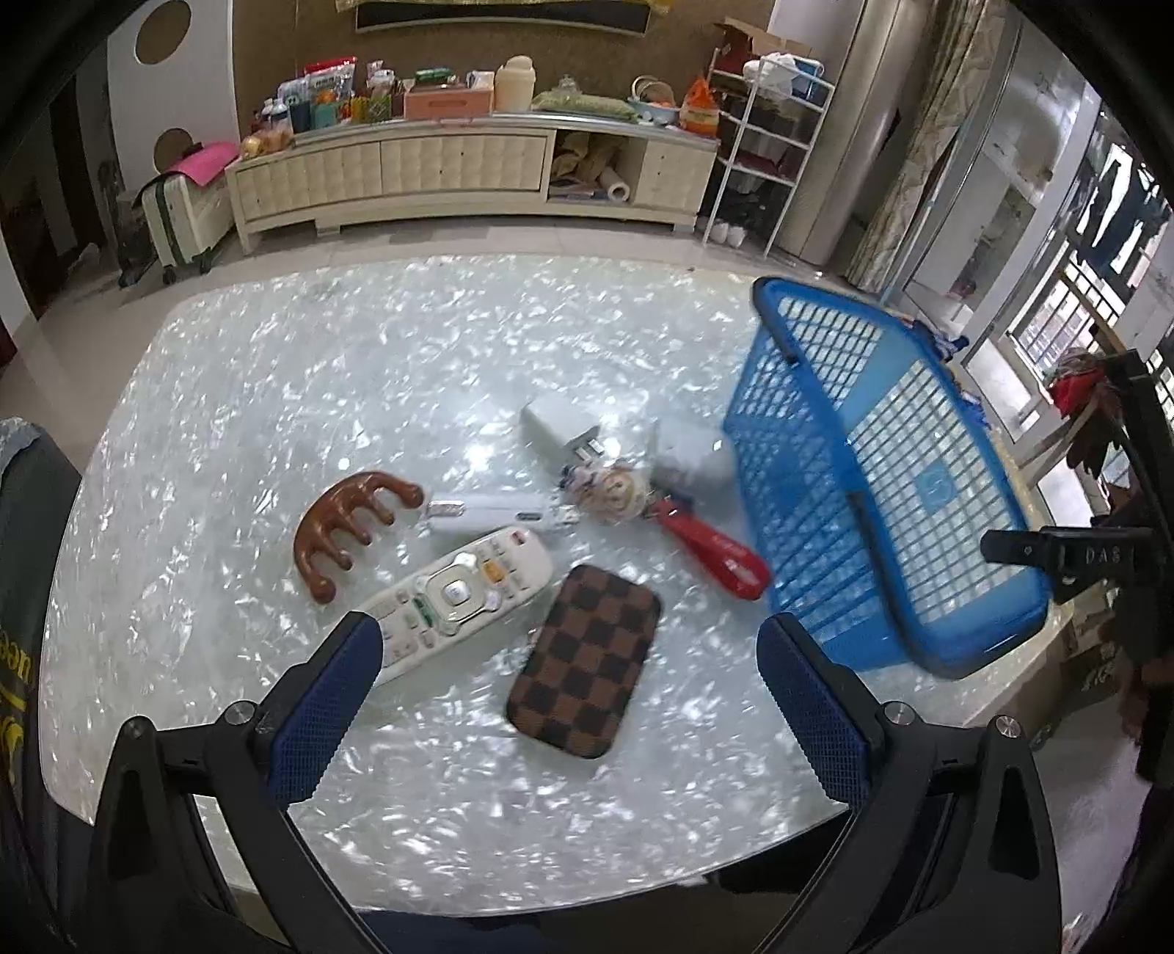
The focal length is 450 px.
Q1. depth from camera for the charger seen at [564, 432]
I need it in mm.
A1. About 318 millimeters.

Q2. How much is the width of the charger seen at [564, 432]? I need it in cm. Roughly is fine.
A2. 4 centimeters or so.

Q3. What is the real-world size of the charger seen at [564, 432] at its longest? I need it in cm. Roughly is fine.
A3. Roughly 6 centimeters.

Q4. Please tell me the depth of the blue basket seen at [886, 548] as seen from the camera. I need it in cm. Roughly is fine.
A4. Around 16 centimeters.

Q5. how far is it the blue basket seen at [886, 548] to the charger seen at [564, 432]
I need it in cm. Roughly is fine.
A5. About 22 centimeters.

